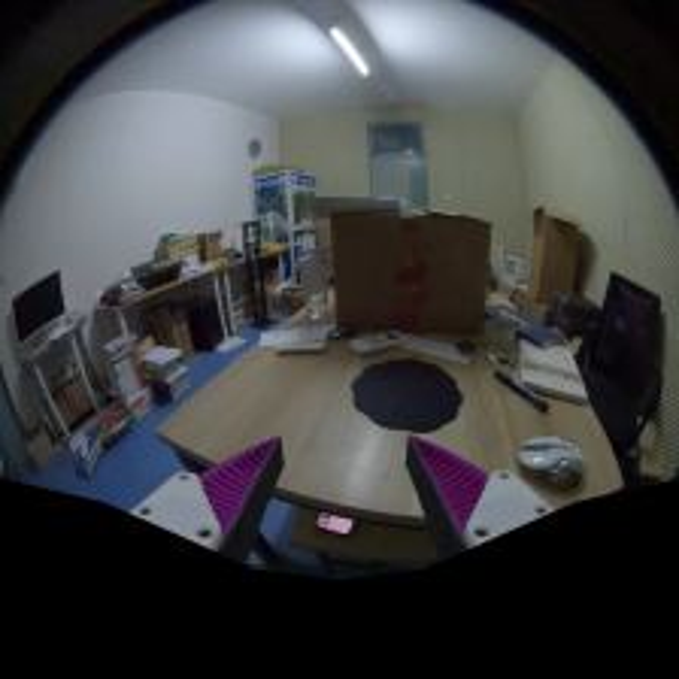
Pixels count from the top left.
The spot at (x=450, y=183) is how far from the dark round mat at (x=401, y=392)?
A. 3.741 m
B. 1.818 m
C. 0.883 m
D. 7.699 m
A
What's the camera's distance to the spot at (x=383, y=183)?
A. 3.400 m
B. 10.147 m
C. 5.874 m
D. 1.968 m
A
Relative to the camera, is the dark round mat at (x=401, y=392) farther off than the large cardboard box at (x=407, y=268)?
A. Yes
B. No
B
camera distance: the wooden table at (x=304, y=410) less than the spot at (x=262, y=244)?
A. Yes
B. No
A
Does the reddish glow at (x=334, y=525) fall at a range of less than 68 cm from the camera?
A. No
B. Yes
B
